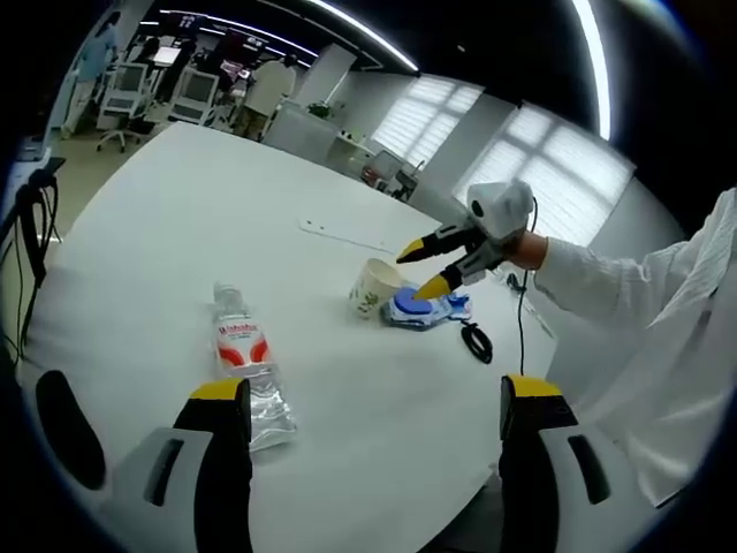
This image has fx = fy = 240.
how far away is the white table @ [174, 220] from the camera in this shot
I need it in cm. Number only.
27.9

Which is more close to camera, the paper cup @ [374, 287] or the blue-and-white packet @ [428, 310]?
paper cup

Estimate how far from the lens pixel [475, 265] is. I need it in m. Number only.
0.292

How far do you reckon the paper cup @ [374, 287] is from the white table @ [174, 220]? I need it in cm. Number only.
34.2

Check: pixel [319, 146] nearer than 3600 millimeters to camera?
Yes.

